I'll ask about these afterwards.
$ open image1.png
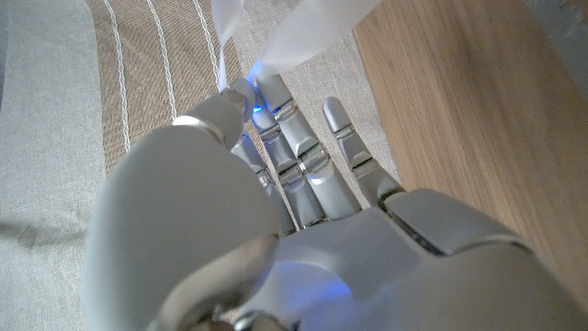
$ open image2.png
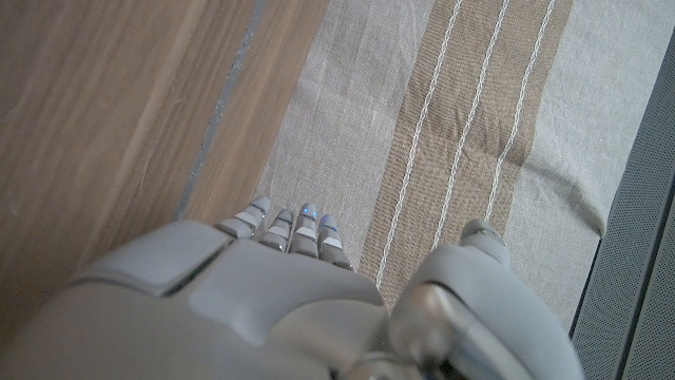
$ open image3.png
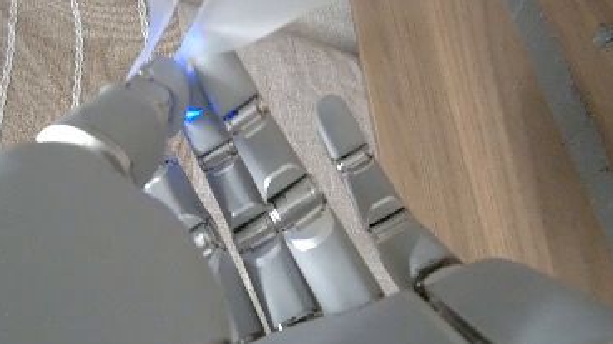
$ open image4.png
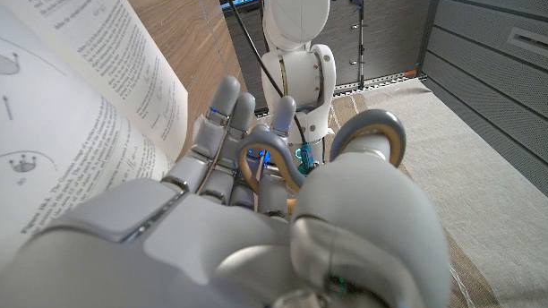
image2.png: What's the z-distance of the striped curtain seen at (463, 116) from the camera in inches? 21.3 in or so.
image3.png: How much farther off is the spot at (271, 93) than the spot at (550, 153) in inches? by 12.0 in
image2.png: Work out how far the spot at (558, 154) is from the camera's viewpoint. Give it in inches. About 22.1 in from the camera.
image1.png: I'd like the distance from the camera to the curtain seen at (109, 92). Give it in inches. Around 18.1 in.
